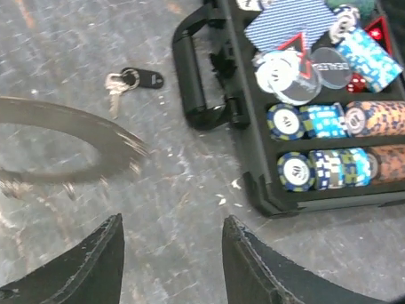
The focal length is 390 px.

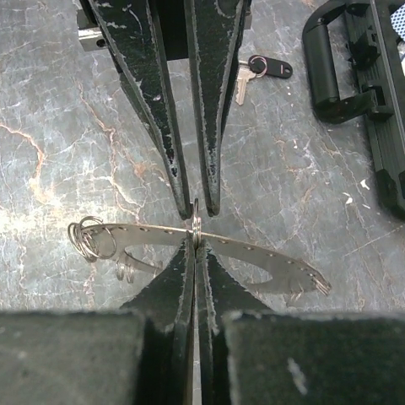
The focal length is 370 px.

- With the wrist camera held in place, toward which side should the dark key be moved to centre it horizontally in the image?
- left
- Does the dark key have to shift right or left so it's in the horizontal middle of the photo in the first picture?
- right
